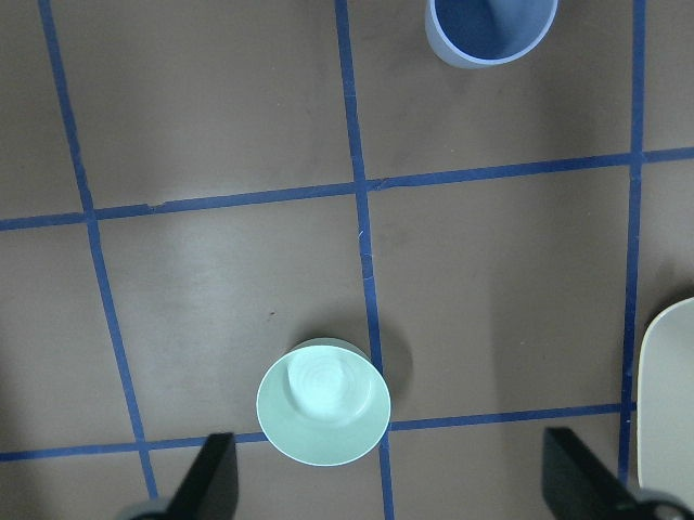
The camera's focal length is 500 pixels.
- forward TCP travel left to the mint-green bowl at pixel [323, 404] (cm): 32
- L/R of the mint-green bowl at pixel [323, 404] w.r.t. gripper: left
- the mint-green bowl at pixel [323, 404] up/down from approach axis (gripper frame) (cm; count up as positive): -12
